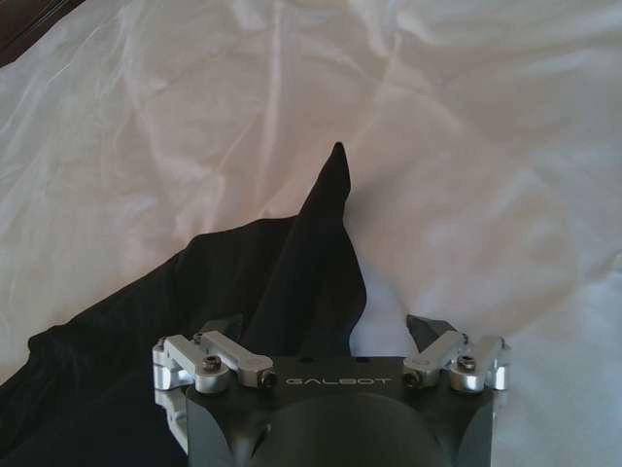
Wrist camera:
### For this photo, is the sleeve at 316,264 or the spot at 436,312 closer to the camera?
The spot at 436,312

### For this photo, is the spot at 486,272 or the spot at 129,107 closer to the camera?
The spot at 486,272

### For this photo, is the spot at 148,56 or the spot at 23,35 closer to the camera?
The spot at 148,56

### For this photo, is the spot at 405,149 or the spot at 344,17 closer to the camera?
The spot at 405,149

